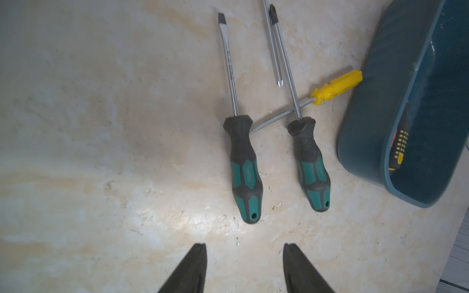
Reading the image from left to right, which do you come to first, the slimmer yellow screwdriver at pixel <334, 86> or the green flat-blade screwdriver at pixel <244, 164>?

The green flat-blade screwdriver

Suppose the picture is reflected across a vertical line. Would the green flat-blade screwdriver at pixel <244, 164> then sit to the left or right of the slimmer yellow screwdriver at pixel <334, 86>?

Right

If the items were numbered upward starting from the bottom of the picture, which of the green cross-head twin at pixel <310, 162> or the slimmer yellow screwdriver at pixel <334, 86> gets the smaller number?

The green cross-head twin

